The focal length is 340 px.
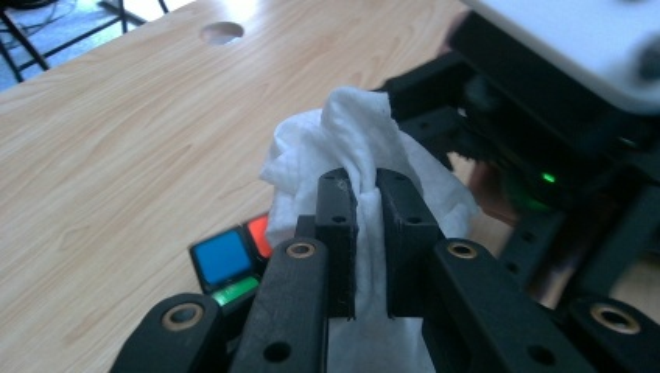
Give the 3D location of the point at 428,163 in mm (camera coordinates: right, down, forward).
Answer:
(29, -6, 98)

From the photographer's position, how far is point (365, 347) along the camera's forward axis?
8.7cm

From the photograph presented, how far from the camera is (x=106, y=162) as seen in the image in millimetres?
260

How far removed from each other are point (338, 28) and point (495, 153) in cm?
32.6

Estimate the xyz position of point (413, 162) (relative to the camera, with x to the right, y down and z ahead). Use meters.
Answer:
(0.025, -0.007, 0.099)

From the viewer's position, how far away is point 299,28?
385 mm

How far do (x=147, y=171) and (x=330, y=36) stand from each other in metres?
0.24

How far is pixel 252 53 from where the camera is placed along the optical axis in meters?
0.35

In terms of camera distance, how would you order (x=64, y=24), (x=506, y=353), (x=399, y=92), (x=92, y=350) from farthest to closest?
1. (x=64, y=24)
2. (x=92, y=350)
3. (x=399, y=92)
4. (x=506, y=353)

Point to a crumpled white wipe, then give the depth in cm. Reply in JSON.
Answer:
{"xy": [351, 146], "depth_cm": 9.7}

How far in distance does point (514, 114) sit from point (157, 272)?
20.8 cm

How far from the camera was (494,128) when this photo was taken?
0.10 metres

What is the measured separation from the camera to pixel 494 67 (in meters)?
0.08

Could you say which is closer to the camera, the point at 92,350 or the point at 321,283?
the point at 321,283

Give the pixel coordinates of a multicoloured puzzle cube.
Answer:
(229, 260)

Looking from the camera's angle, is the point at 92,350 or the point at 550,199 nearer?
the point at 550,199

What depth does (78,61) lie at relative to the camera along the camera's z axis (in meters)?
0.34

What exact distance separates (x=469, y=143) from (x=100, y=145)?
0.28 meters

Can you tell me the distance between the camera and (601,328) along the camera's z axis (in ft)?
0.17
